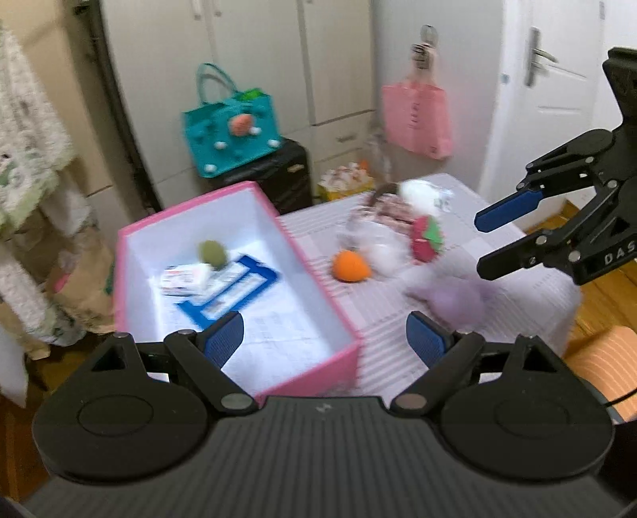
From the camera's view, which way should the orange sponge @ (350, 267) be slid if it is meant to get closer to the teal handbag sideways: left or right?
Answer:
left
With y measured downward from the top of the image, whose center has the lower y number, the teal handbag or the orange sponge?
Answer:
the teal handbag
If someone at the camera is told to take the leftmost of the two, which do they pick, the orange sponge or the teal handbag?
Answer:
the teal handbag
